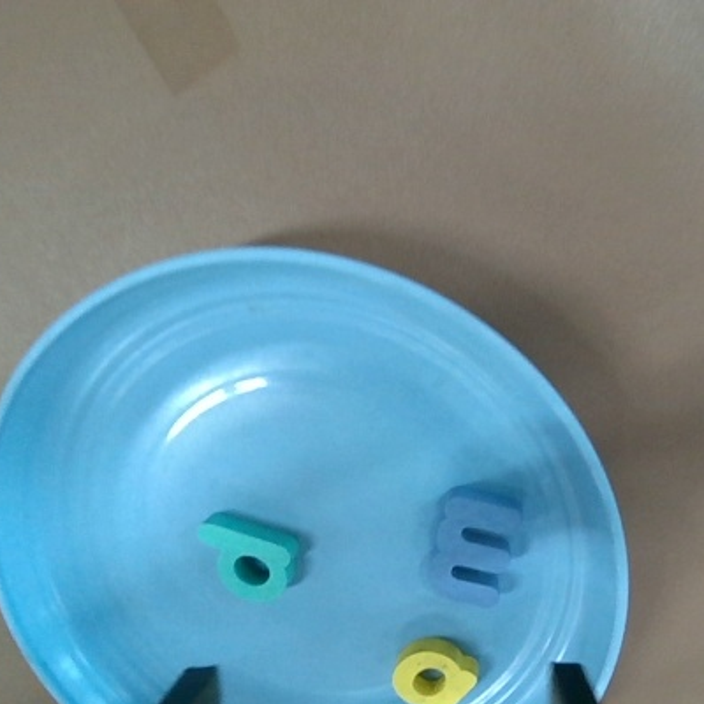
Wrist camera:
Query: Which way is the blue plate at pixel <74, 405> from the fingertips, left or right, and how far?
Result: 9.7cm left
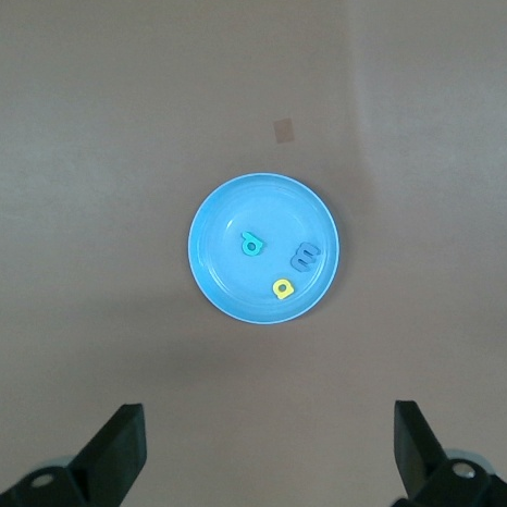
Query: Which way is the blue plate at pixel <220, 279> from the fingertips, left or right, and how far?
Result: 9.6cm left
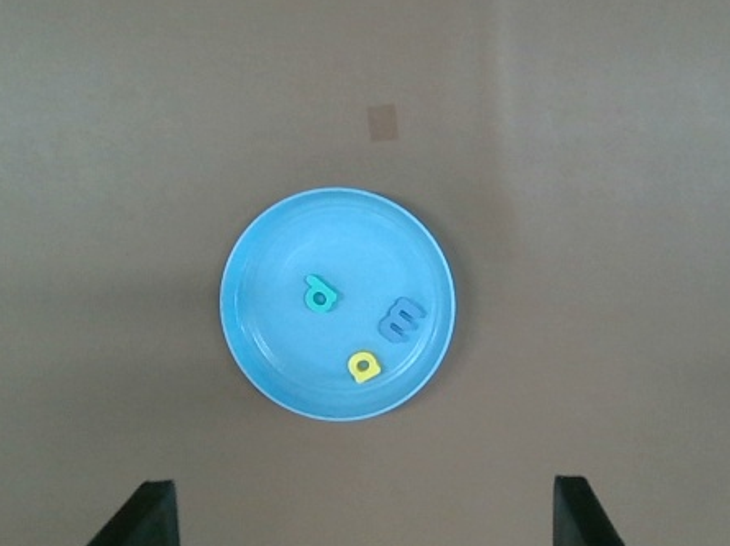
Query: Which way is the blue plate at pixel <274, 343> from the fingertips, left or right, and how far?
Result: 10.7cm left
